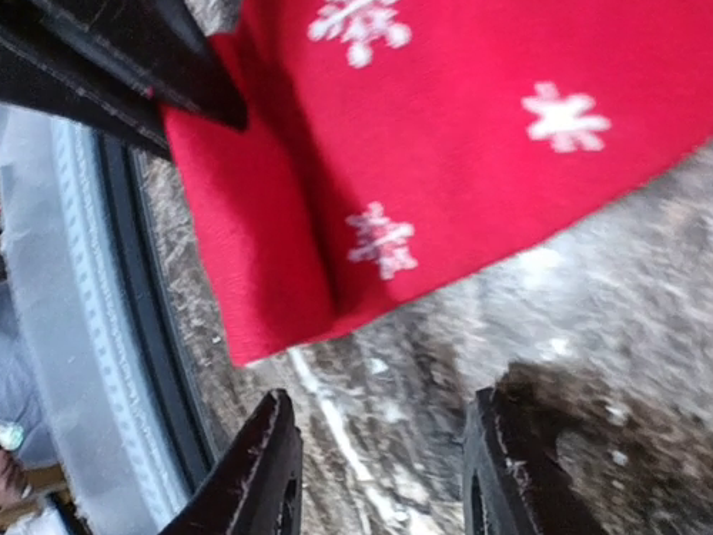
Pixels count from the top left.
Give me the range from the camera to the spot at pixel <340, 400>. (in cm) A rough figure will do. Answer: 12 centimetres.
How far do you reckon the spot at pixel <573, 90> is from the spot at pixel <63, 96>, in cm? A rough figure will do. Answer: 9 centimetres.
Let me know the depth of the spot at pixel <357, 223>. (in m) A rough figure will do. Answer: 0.10 metres.
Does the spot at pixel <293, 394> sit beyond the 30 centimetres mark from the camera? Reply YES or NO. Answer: NO.
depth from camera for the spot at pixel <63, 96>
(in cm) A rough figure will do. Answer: 8 centimetres.
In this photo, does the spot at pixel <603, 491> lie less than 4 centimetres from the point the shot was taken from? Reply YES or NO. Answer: NO.
